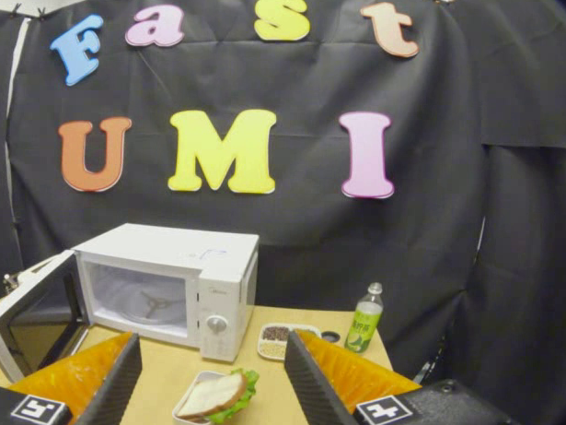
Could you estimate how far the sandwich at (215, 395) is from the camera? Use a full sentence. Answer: As far as I can tell, the sandwich at (215, 395) is 0.38 metres from the camera.
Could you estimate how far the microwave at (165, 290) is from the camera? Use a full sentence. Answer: As far as I can tell, the microwave at (165, 290) is 0.69 metres from the camera.
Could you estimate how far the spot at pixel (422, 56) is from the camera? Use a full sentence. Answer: As far as I can tell, the spot at pixel (422, 56) is 0.85 metres from the camera.
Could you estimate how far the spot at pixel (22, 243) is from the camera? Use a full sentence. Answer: As far as I can tell, the spot at pixel (22, 243) is 0.92 metres from the camera.
